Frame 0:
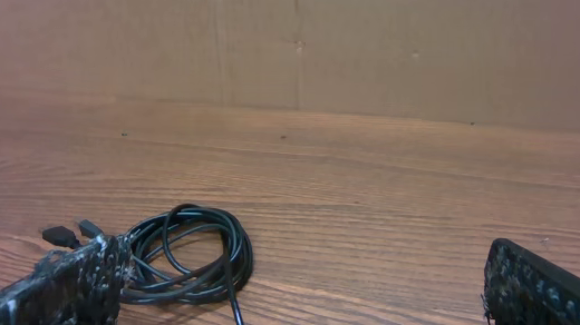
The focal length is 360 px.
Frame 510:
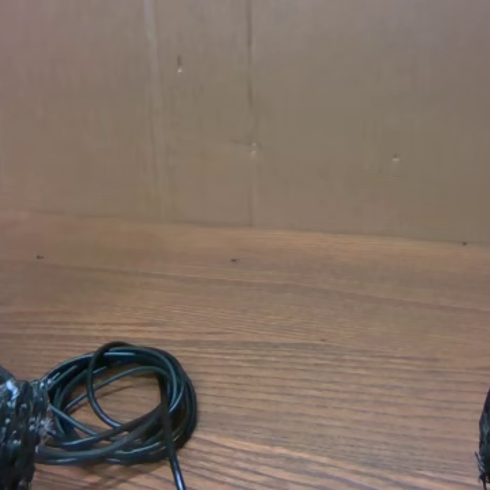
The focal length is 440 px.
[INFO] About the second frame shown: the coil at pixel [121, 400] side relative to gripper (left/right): Left
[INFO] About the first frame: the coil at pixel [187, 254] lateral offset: Left: 0.120 metres
